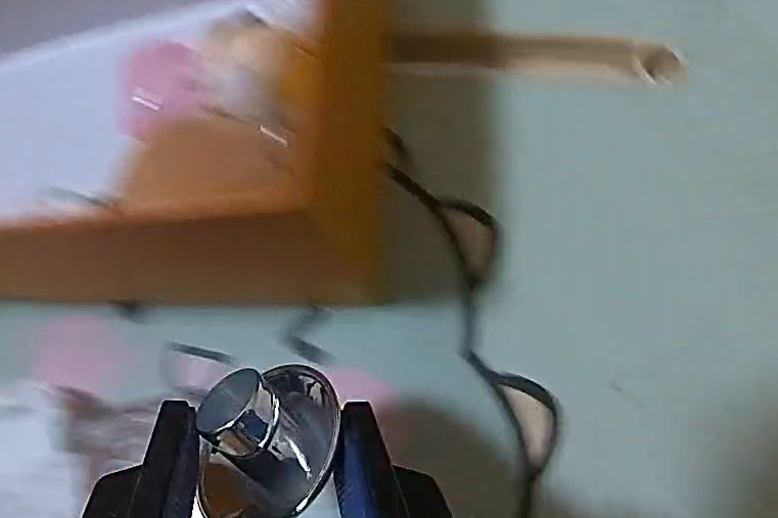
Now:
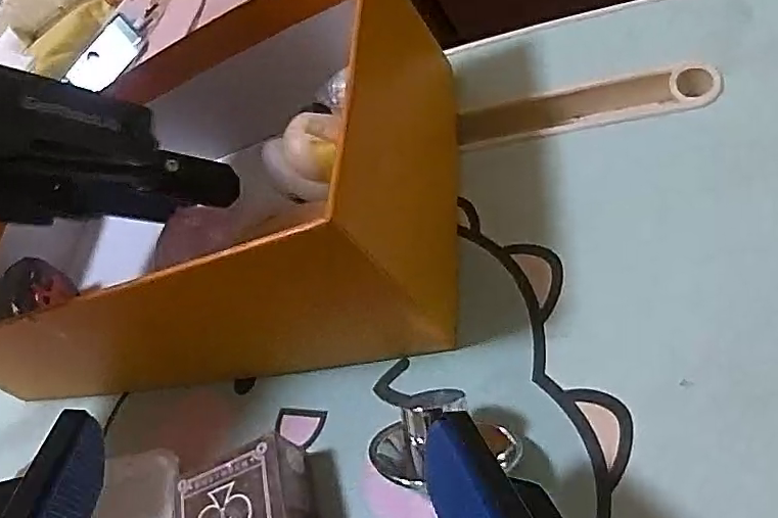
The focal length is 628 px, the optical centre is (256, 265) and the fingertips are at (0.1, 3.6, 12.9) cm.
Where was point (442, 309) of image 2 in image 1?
[366, 262]
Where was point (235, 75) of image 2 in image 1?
out of view
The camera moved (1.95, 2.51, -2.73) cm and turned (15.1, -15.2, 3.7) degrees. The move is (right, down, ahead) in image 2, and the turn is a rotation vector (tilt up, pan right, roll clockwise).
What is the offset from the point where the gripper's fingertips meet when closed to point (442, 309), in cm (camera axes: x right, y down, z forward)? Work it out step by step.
In image 1: (366, 262)
Lens distortion: small
Corrected for the turn = (366, 262) rotated by (-15.1, 15.2, -3.7) degrees = (564, 426)
Shift in x = 564 − 442 = 122 px
Pixels from centre = 564 − 256 = 308 px
Depth = (focal length × move right − pixels from centre × move ahead) ÷ shift = (628 × 1.95 − 308 × (-2.73)) ÷ 122 = (1224.6 − (-840.84)) ÷ 122 = 2065.44 ÷ 122 = 16.9 cm
Right of the camera = (x − centre x) × depth ÷ focal length = (442 − 256) × 16.9 ÷ 628 = 5.0 cm
Down from the camera = (y − centre y) × depth ÷ focal length = (309 − 265) × 16.9 ÷ 628 = 1.2 cm
From the fingertips = (right, down, depth) − fingertips = (5.0, 1.2, 16.9) − (0.1, 3.6, 12.9) = (4.9, -2.4, 4.0) cm
If I closed now, would that point be between the fingertips? no
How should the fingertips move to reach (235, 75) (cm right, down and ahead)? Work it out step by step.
In image 1: out of view, so can't triangulate
Depth by eye ≈ 25.9 cm
Right of the camera ≈ -0.9 cm
Down from the camera ≈ -8.1 cm
From the fingertips = (right, down, depth) − fingertips = (-0.9, -8.1, 25.9) − (0.1, 3.6, 12.9) = (-1.0, -11.7, 13.0) cm
If I closed now, would that point be between the fingertips? no
